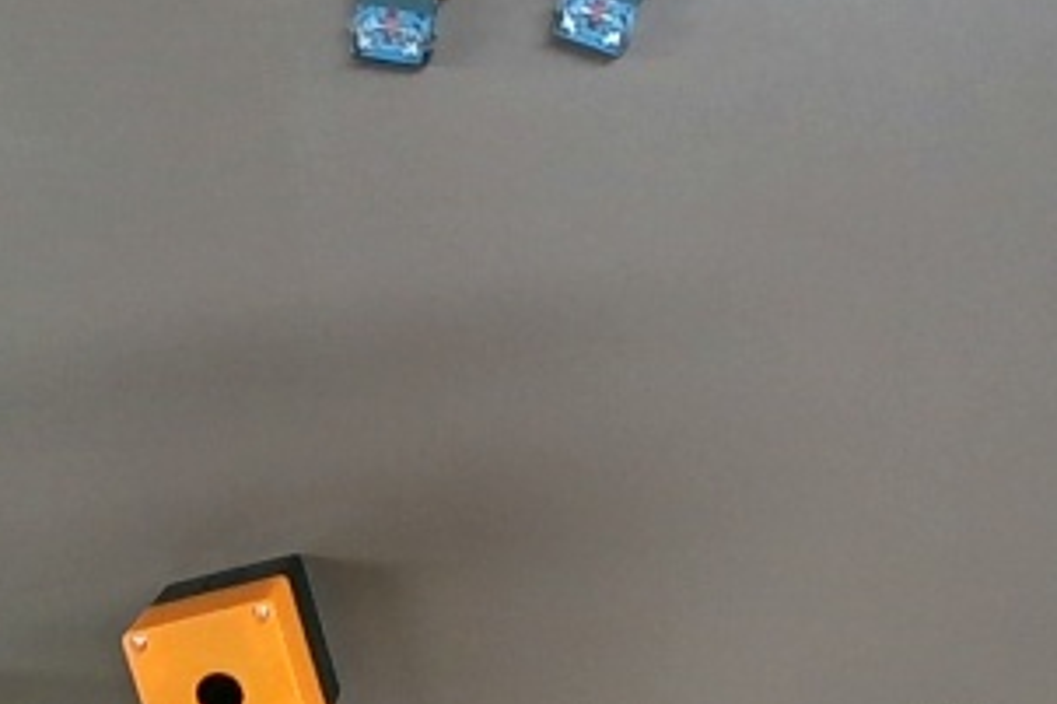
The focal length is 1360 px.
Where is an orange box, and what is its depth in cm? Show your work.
Location: (229, 656)
Endpoints: (141, 699), (323, 647)
Apparent size = √((323 - 141)² + (699 - 647)²) = 189 px
True size ≈ 8.4 cm
Distance from the camera = focal length · true size / apparent size = 1360 · 8.4 / 189 = 60.4 cm
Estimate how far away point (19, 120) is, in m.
0.65
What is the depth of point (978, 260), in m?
0.66
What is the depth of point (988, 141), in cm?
65.1
